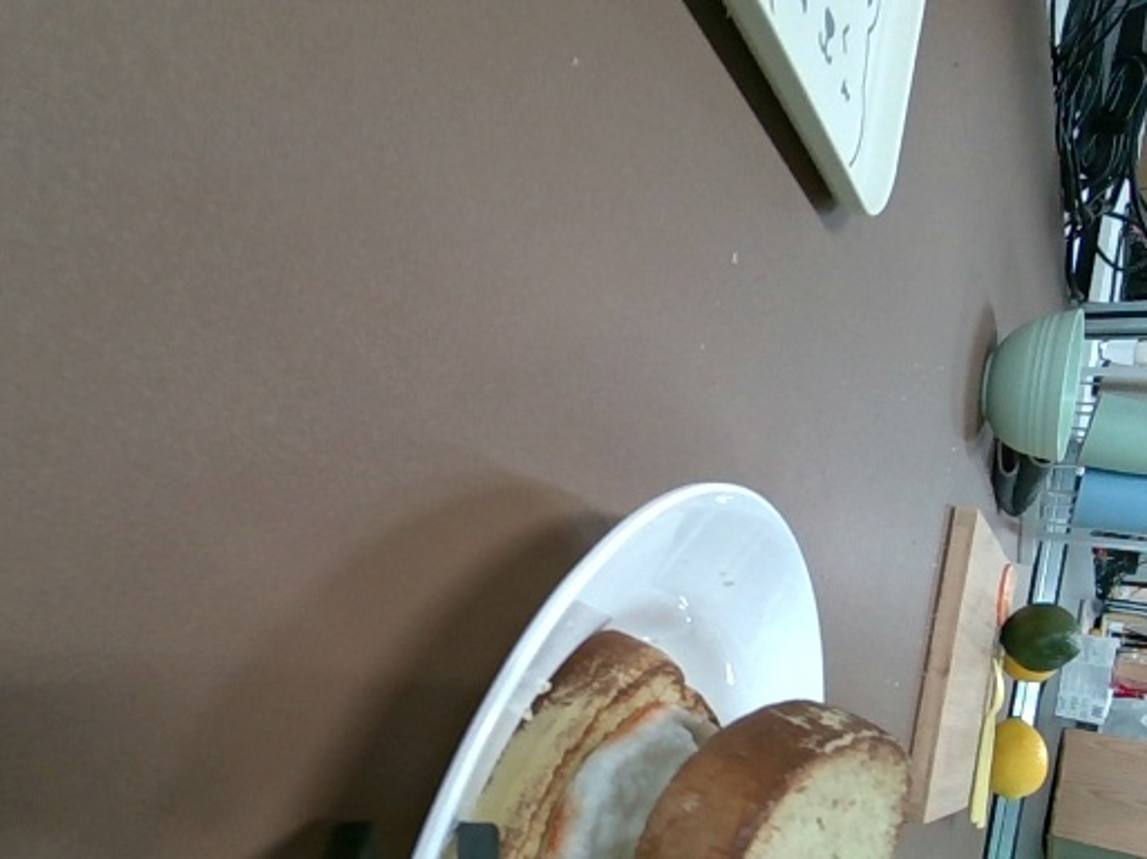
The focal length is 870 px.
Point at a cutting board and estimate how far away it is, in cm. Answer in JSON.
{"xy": [973, 571], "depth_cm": 65.9}
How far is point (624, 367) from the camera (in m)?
0.232
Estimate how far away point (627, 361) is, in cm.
23.1
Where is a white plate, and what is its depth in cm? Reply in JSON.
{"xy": [698, 571], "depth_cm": 22.9}
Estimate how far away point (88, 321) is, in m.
0.115
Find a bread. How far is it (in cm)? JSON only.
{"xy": [768, 839], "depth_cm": 16.3}
